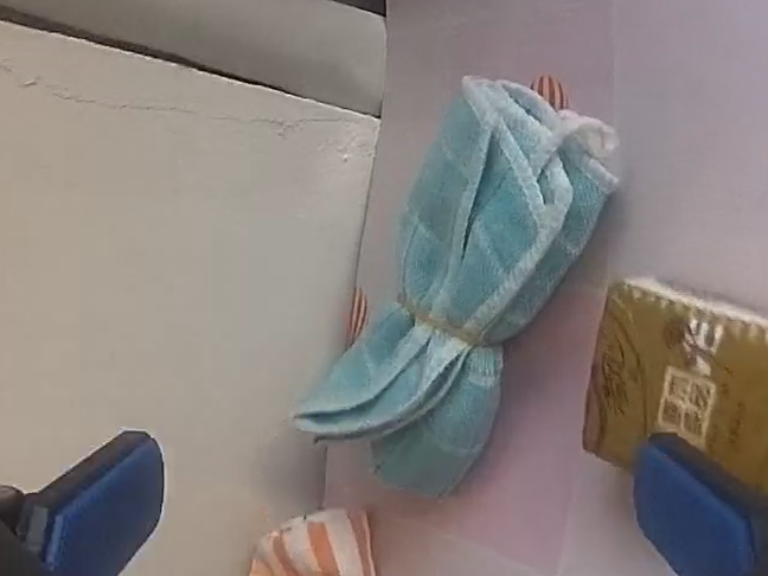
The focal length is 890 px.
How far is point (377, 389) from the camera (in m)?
0.315
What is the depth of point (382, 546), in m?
0.361
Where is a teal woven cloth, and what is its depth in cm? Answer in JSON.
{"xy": [504, 204], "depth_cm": 28.3}
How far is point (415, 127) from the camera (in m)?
0.375
